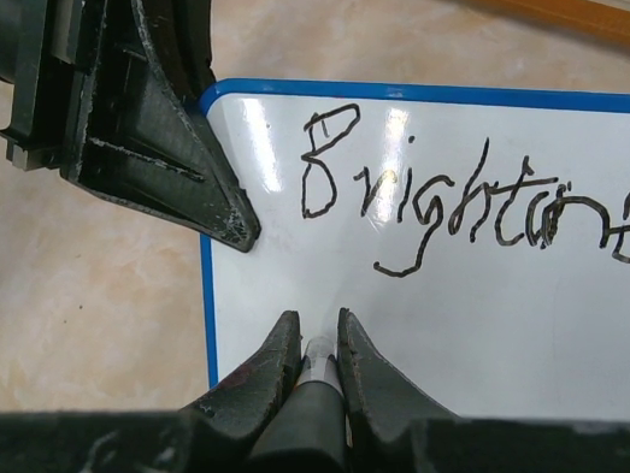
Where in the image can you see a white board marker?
(311, 386)

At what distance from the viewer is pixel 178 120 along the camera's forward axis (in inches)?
7.80

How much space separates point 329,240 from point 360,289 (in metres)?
0.025

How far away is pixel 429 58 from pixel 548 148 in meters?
0.234

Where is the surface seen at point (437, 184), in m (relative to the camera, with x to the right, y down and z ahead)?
(0.046, -0.019, 0.175)

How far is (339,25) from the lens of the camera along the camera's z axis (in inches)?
15.96

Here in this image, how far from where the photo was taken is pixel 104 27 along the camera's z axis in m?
0.180

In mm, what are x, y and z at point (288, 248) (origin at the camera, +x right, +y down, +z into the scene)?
(-11, 5, 208)

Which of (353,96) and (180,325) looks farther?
(180,325)

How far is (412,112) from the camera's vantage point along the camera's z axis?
0.172m

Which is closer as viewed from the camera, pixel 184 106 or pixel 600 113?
pixel 600 113

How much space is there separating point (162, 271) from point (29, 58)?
196 mm

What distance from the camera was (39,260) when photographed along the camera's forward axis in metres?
0.395

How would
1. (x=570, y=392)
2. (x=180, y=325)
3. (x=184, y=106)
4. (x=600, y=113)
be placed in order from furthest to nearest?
(x=180, y=325), (x=184, y=106), (x=570, y=392), (x=600, y=113)

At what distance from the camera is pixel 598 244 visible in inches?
6.19

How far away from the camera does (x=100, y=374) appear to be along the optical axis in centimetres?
33.5

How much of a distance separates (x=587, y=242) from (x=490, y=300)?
0.040m

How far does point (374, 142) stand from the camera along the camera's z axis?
0.181 meters
